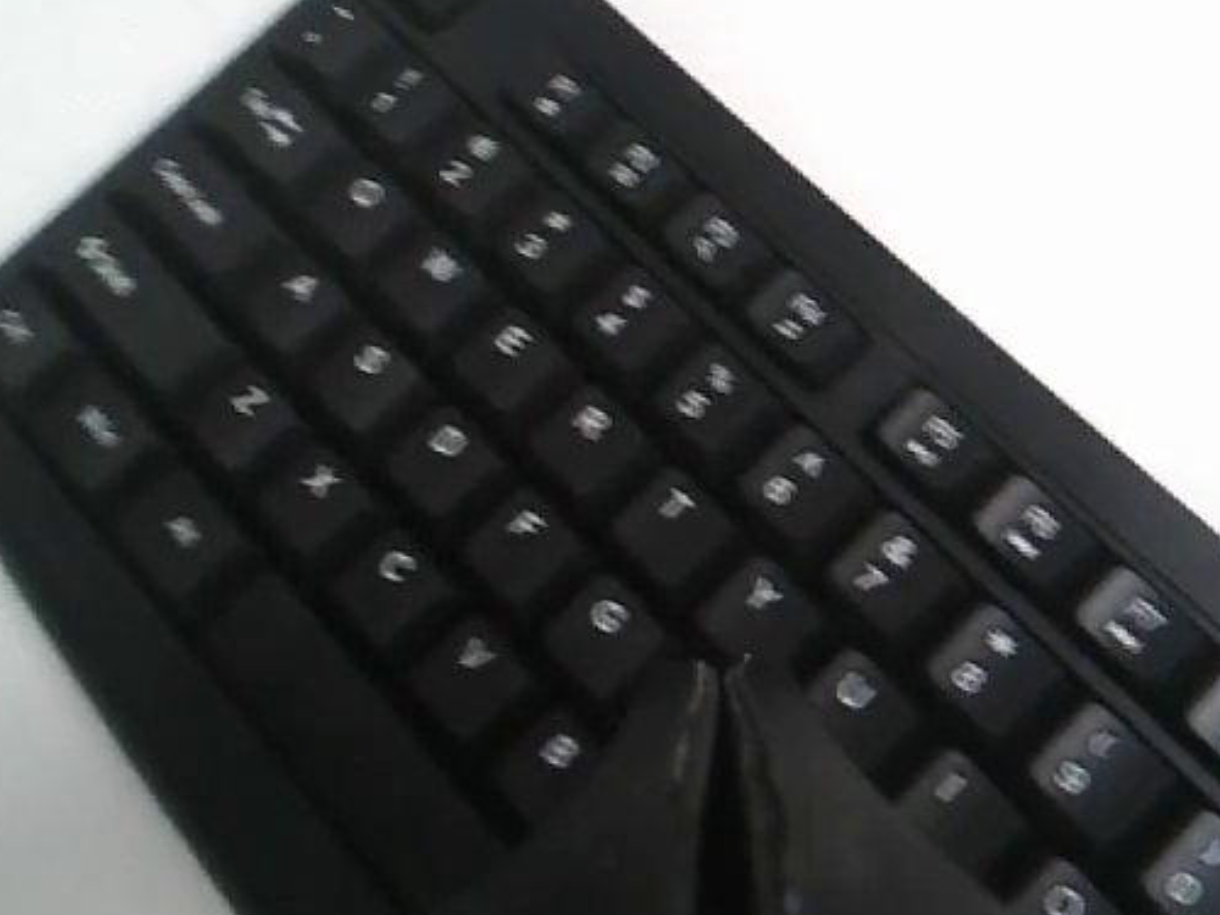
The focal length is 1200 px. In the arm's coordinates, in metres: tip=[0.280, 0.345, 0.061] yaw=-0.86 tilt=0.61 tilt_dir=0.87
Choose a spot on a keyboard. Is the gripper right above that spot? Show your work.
Keyboard: at (452, 386)
Spot straight below the gripper: (746, 802)
Offset right in the image ≈ -0.048 m
Offset up in the image ≈ 0.064 m
Image right, in the arm's axes = (cos(yaw), sin(yaw)) = (cos(-0.86), sin(-0.86)) = (0.652, -0.758)
Image up, in the arm's axes = (-sin(yaw), cos(yaw)) = (0.758, 0.652)
Move = offset right * image right + offset up * image up = -0.048 * (0.652, -0.758) + 0.064 * (0.758, 0.652) = (0.017, 0.078) m
New position = tip + move = (0.280, 0.345) + (0.017, 0.078) = (0.297, 0.423) m
Length of the move = sqrt(0.017^2 + 0.078^2) = 0.080 m
Lined up (within 0.02 m)? 0.080 >= 0.02, so no
